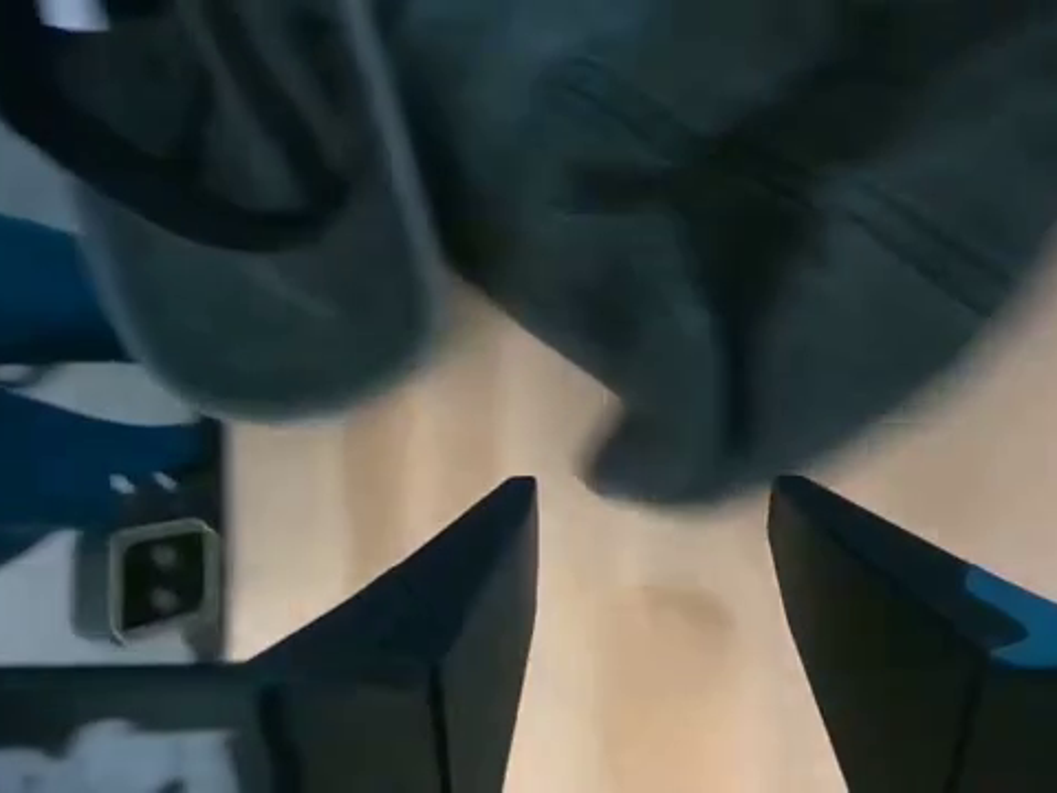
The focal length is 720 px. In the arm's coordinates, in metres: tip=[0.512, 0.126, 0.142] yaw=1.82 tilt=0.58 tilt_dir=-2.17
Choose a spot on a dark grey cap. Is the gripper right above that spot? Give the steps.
Dark grey cap: at (824, 199)
Going straight down, the gripper lands at: (801, 478)
Gap right in the image ≈ 0.010 m
Gap up in the image ≈ 0.089 m
Image right, in the arm's axes = (cos(yaw), sin(yaw)) = (cos(1.82), sin(1.82)) = (-0.247, 0.969)
Image up, in the arm's axes = (-sin(yaw), cos(yaw)) = (-0.969, -0.247)
Move = gap right × image right + gap up × image up = 0.010 × (-0.247, 0.969) + 0.089 × (-0.969, -0.247) = (-0.089, -0.012) m
New position = tip + move = (0.512, 0.126) + (-0.089, -0.012) = (0.423, 0.114) m
Length of the move = √((-0.089)² + (-0.012)²) = 0.090 m
Lined up (within 0.02 m)? 0.090 ≥ 0.02, so no
